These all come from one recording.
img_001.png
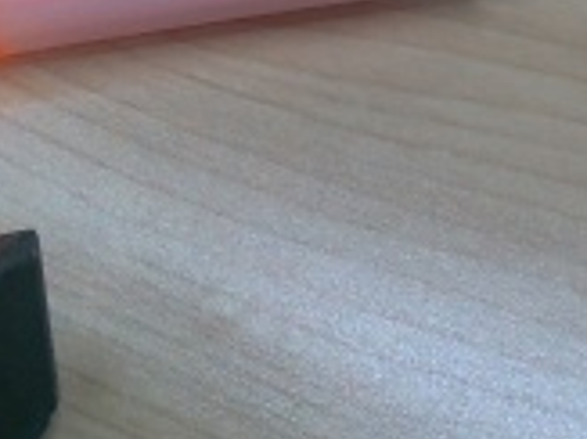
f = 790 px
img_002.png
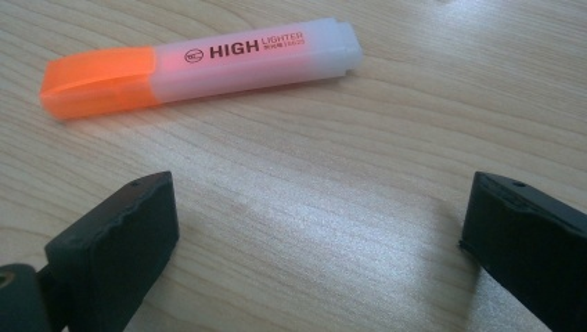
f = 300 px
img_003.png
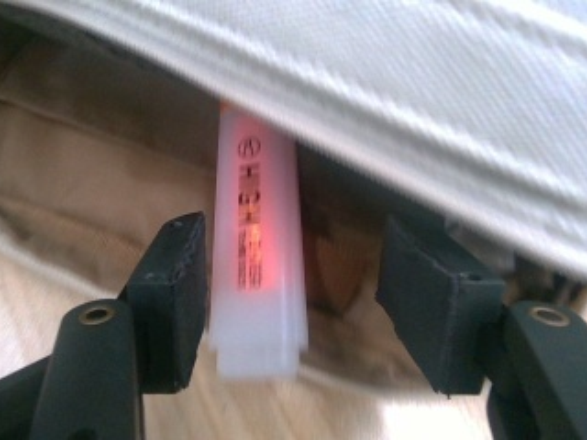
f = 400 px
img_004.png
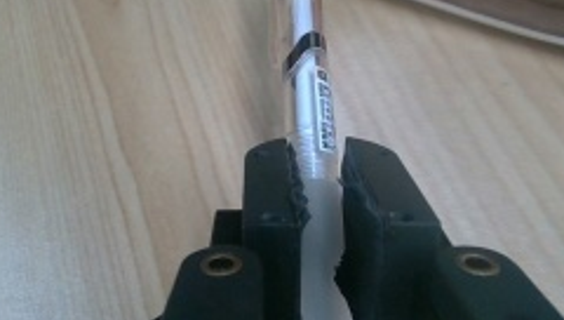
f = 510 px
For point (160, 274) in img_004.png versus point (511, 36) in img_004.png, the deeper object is point (511, 36) in img_004.png.
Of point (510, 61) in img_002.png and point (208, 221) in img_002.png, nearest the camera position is point (208, 221) in img_002.png.
